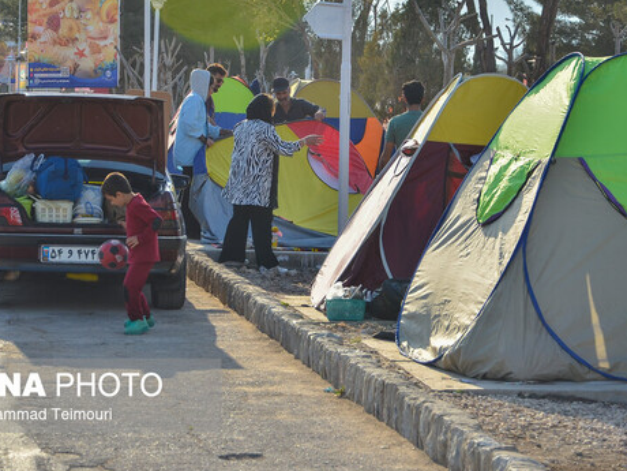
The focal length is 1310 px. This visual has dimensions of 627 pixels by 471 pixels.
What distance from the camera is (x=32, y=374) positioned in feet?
25.7

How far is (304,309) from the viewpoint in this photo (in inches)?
406

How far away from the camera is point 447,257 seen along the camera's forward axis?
8431 millimetres

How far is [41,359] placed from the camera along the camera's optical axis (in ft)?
27.3

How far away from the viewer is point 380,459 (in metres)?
6.15

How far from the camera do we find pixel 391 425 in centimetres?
680

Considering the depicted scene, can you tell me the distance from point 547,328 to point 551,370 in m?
0.25

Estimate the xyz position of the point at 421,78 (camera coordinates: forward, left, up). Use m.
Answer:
(39.40, -3.26, 4.72)

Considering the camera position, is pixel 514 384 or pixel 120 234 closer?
pixel 514 384

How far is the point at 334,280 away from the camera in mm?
10259

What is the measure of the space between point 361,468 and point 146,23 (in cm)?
2125

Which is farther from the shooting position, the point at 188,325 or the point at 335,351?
the point at 188,325

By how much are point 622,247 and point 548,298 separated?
0.54 m

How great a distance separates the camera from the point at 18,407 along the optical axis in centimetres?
696

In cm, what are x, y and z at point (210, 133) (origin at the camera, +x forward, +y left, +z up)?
(1545, 121, 120)

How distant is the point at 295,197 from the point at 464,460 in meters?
9.66

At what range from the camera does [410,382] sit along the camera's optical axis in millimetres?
7010

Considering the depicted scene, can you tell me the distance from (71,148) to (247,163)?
1.76m

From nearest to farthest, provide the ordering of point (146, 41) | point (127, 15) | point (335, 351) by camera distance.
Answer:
1. point (335, 351)
2. point (146, 41)
3. point (127, 15)

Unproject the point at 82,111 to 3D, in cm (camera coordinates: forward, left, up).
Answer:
(1150, 201, 108)

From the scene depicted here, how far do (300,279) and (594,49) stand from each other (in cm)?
5042

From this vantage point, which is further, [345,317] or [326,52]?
[326,52]

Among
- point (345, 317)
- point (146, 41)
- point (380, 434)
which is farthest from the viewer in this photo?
point (146, 41)
